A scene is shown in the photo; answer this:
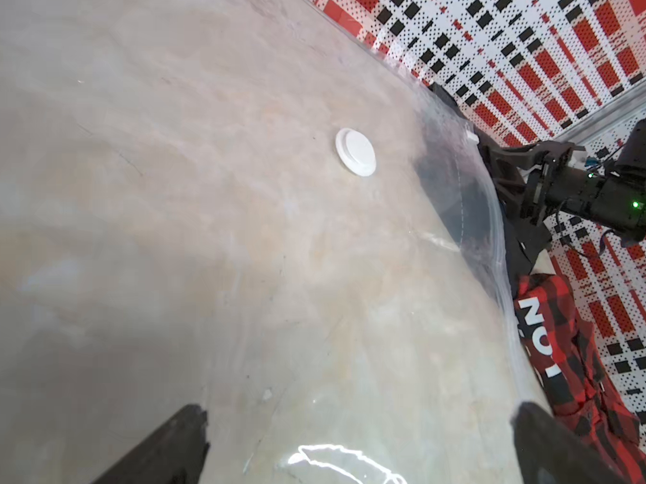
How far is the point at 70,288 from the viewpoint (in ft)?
0.555

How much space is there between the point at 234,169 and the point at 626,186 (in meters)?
0.437

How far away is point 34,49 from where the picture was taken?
20.8 cm

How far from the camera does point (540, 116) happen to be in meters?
0.661

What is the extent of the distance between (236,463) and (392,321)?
0.158 meters

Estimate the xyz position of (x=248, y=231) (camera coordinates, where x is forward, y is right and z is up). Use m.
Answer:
(0.238, -0.052, 0.007)

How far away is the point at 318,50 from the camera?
41.0 centimetres

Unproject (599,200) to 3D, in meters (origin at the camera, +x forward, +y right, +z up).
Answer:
(0.365, 0.345, 0.049)

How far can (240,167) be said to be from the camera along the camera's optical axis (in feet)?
0.845

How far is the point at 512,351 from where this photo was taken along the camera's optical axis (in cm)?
38.3

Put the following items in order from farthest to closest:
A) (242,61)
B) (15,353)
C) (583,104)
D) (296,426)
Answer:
(583,104), (242,61), (296,426), (15,353)

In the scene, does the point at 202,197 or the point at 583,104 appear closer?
the point at 202,197

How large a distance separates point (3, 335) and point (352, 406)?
18.7cm

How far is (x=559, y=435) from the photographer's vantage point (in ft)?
0.244

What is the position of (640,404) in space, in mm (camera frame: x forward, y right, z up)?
(511, 560, -269)

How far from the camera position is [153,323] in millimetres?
182

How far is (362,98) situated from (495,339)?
0.331 meters

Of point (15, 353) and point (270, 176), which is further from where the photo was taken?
point (270, 176)

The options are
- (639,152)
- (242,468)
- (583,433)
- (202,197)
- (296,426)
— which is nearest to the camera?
(242,468)

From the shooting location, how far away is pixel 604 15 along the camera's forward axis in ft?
1.613

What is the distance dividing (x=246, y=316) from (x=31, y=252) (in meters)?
0.107

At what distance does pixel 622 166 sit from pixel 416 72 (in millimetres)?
373

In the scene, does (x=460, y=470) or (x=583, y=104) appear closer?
(x=460, y=470)
